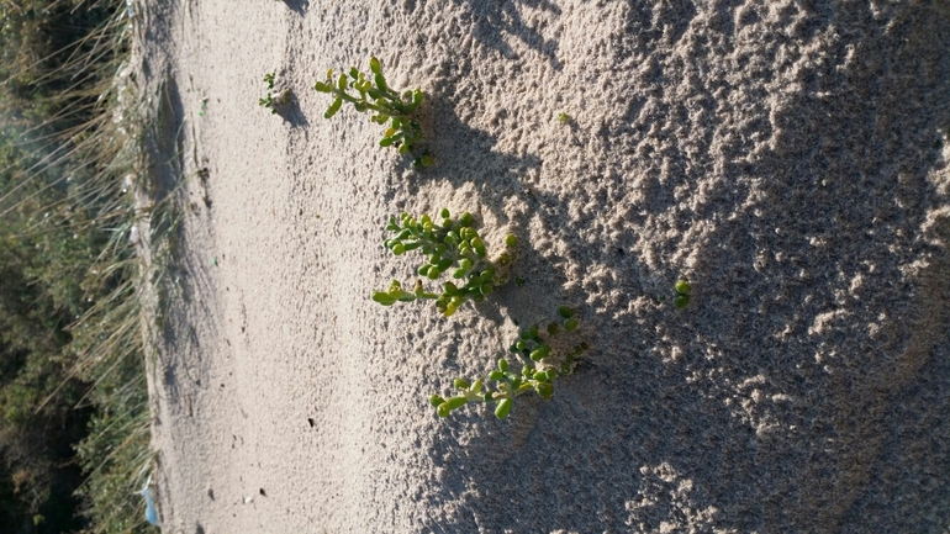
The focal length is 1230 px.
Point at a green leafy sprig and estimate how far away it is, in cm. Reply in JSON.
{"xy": [522, 379], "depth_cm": 114.5}
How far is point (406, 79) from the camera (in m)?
1.28
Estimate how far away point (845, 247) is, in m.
0.98
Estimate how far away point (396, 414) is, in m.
1.35
